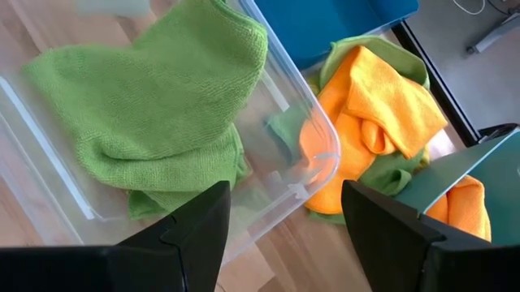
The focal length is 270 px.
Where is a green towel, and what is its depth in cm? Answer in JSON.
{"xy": [155, 97], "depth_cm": 21.1}
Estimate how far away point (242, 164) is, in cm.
31.7
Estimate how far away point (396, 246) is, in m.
0.07
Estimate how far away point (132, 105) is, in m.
0.21
